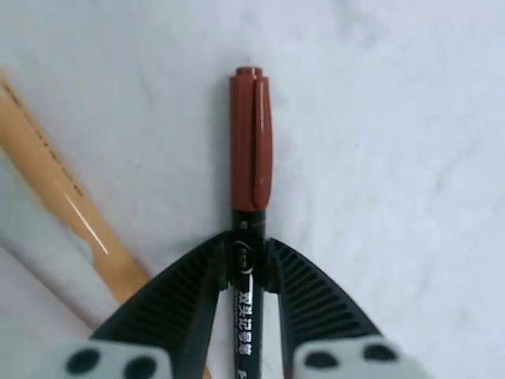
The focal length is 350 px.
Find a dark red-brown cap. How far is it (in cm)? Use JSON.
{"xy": [251, 142], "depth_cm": 11.5}
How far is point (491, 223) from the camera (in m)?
0.13
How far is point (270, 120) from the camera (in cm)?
11.4
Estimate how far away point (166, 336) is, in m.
0.09
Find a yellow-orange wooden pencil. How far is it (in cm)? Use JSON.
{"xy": [72, 205], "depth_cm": 12.0}
